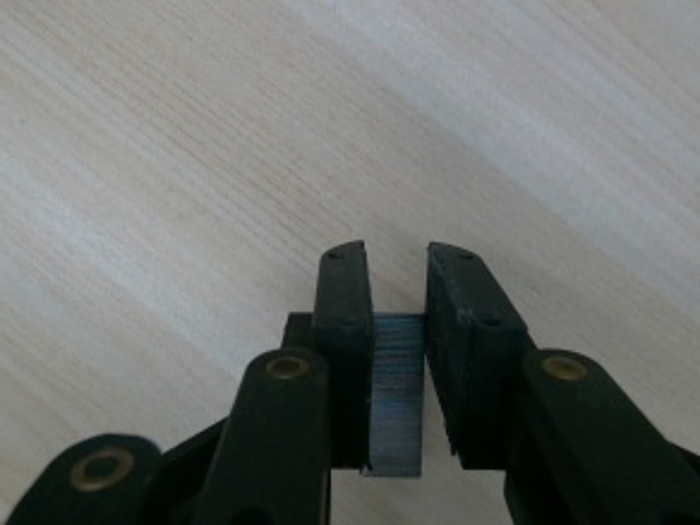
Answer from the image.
Looking through the camera, the surface at x=406, y=248 is about 128 mm away.
The segment joining the surface at x=684, y=310 and the surface at x=334, y=490 has a length of 96 mm.
From the lens, the surface at x=140, y=236 is about 131 mm away.
From the viewpoint of this photo, the surface at x=641, y=252 is 126 mm away.
